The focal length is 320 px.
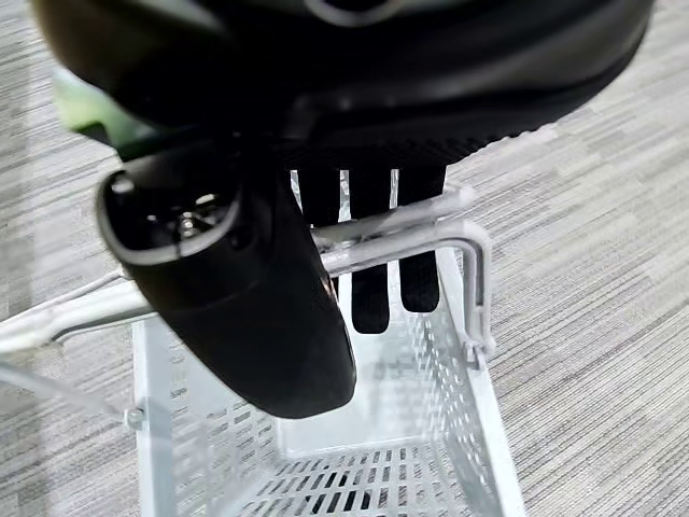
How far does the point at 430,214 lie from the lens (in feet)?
0.325

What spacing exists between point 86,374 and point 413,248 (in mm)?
773

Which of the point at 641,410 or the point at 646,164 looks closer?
the point at 641,410

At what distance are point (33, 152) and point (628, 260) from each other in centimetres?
156.7

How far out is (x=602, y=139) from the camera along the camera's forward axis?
0.877 m

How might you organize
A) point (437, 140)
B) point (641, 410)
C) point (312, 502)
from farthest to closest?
1. point (641, 410)
2. point (312, 502)
3. point (437, 140)

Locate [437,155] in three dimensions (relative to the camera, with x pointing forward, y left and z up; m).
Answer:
(0.074, -0.022, 0.026)

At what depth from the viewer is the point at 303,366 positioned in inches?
3.22

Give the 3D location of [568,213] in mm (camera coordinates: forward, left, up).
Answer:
(754, -525, 127)

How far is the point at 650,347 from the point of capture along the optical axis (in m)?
0.585

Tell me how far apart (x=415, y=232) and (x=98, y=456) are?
2.372 ft

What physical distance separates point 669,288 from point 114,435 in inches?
42.64

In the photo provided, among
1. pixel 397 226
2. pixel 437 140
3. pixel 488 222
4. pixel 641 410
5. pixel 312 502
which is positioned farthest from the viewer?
pixel 488 222

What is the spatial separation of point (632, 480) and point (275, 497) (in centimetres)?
55.3

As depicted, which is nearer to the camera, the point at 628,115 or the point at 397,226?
the point at 397,226

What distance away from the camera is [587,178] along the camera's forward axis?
0.807 metres

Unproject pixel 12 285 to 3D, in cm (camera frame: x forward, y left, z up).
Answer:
(70.6, 73.0, -3.9)

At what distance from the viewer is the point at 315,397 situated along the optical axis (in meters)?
0.094

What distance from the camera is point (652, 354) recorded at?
0.578 m

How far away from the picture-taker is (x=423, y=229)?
0.327ft

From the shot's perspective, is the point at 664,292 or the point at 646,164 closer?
the point at 664,292

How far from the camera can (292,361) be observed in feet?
0.259

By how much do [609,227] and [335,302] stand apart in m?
0.883
